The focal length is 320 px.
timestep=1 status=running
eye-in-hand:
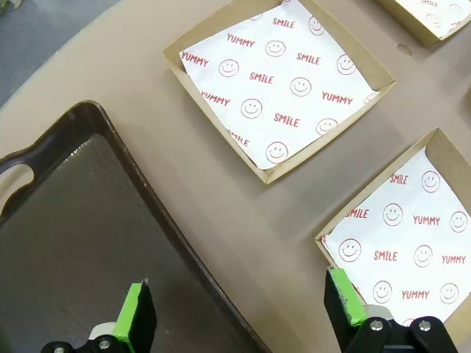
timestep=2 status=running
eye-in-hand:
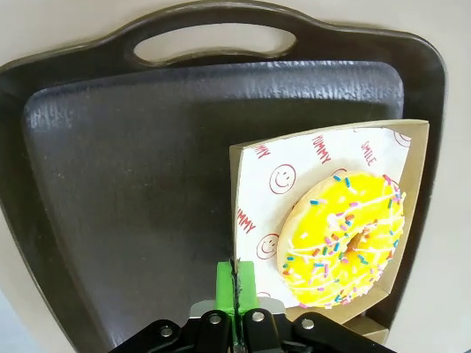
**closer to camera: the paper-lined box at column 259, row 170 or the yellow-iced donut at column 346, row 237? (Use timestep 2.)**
the paper-lined box

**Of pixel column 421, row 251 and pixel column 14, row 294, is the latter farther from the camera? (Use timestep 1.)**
yes

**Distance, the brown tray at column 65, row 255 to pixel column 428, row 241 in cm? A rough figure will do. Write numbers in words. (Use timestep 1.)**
thirty-two centimetres

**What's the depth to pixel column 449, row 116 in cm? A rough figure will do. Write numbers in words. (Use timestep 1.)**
twenty-four centimetres

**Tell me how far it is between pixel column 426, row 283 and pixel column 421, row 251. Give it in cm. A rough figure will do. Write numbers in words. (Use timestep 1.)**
three centimetres

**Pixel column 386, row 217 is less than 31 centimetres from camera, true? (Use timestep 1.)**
yes

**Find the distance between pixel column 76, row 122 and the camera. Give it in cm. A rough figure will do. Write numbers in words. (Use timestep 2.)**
eighteen centimetres

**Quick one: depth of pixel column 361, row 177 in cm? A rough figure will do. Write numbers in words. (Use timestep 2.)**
seventeen centimetres

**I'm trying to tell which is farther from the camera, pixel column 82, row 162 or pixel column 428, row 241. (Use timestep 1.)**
pixel column 82, row 162

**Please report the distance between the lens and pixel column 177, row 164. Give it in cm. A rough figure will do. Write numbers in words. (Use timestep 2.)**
twenty centimetres

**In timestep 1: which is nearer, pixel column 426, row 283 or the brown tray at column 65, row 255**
pixel column 426, row 283

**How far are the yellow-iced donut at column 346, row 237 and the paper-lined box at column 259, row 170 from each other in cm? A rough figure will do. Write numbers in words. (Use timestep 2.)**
seven centimetres

